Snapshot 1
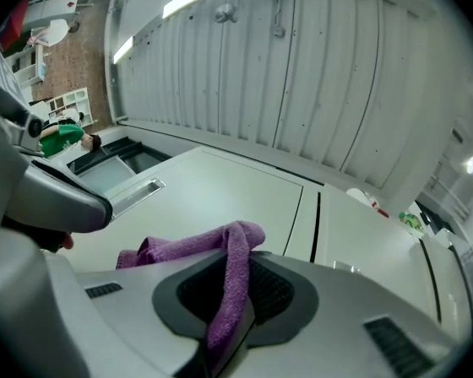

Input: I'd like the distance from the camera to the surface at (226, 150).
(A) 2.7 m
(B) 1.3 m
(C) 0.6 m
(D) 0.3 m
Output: B
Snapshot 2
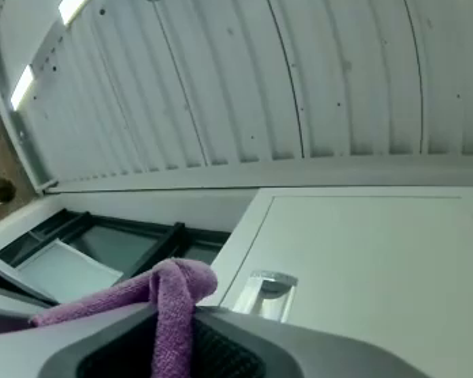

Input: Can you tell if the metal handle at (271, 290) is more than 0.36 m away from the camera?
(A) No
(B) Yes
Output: A
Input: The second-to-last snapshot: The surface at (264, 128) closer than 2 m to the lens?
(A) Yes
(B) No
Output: A
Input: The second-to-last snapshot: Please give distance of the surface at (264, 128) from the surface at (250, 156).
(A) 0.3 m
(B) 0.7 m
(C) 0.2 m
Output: A
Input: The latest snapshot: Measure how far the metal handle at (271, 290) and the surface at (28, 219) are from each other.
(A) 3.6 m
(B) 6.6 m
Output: A
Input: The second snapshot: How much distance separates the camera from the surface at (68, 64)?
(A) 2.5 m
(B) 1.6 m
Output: B
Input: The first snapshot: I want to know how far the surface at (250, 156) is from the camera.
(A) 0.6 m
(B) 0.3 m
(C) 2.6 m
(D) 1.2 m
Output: D
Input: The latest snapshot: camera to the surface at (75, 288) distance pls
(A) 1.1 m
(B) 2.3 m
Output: A
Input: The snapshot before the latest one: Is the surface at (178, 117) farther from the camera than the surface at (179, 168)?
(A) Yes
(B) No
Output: A
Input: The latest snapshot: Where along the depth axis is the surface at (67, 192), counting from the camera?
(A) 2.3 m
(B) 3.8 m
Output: A
